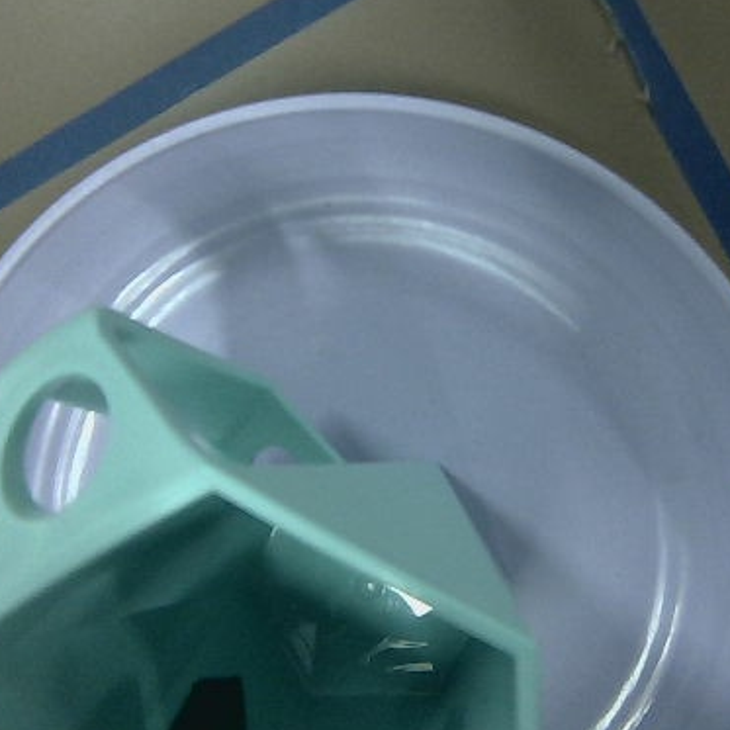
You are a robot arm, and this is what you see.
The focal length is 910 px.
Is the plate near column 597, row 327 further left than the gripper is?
no
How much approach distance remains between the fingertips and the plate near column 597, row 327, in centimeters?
about 5 centimeters
